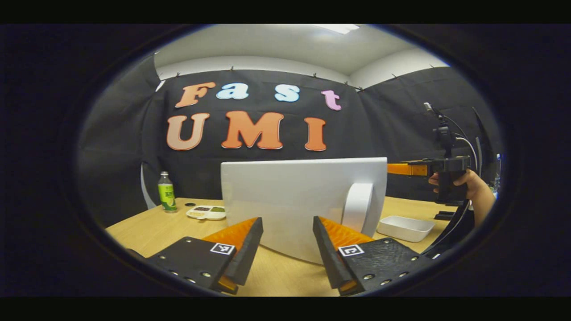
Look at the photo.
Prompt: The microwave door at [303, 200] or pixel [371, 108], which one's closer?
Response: The closer one is the microwave door at [303, 200].

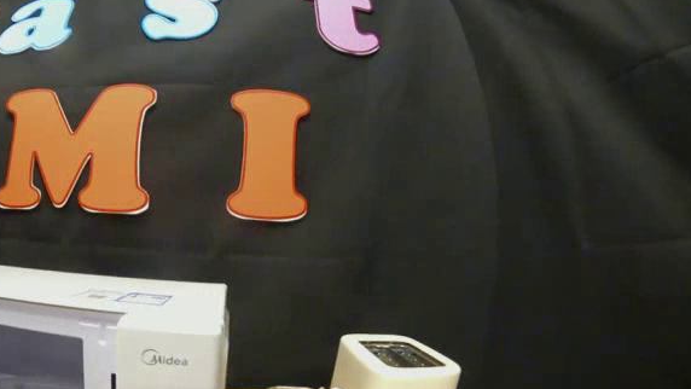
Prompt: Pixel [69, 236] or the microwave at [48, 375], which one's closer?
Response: The closer one is the microwave at [48, 375].

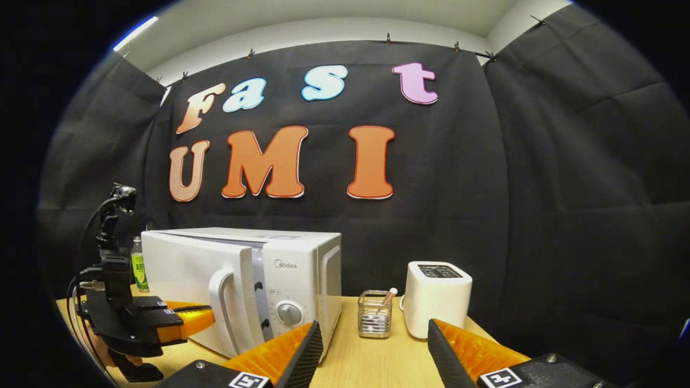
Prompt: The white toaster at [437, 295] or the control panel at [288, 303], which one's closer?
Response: The closer one is the control panel.

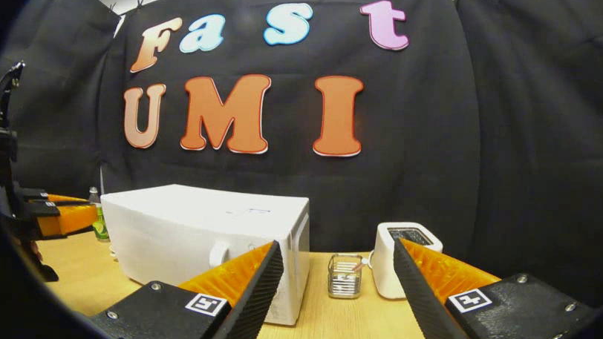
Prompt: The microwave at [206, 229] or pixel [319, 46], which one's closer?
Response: The closer one is the microwave at [206, 229].

